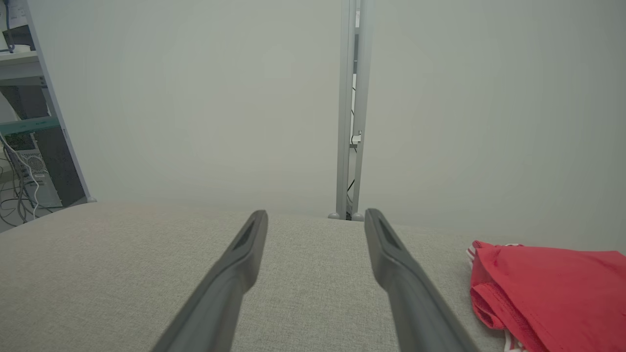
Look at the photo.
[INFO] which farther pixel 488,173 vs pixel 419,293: Pixel 488,173.
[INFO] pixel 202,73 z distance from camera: 68.3 cm.
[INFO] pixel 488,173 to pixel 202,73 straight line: 84.8 cm.
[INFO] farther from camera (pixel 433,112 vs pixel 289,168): Pixel 289,168.
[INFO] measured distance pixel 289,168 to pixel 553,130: 70.5 cm.
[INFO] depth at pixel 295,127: 70.1 cm.
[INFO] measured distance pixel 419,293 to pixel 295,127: 67.6 cm.
